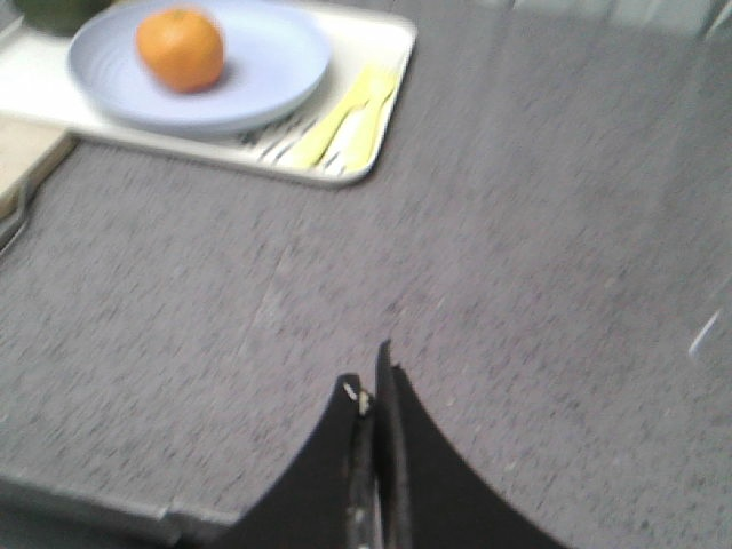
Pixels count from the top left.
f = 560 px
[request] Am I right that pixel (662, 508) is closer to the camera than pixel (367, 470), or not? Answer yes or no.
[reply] No
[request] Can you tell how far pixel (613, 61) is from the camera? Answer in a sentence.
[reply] The camera sees pixel (613, 61) at a depth of 0.618 m.
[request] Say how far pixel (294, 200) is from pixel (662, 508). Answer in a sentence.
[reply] The estimated distance from pixel (662, 508) to pixel (294, 200) is 0.302 m.
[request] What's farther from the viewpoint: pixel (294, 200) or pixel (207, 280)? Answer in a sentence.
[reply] Depth comparison of pixel (294, 200) and pixel (207, 280): the farther is pixel (294, 200).
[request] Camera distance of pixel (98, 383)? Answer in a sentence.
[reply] Pixel (98, 383) has a depth from the camera of 0.315 m.
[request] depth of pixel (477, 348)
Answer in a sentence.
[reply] The range from the camera to pixel (477, 348) is 0.349 m.
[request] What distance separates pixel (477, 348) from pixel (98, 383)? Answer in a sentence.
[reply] The 3D distance between pixel (477, 348) and pixel (98, 383) comes to 0.221 m.
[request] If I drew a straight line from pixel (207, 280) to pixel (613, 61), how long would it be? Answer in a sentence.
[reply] Between pixel (207, 280) and pixel (613, 61), the distance is 0.505 m.
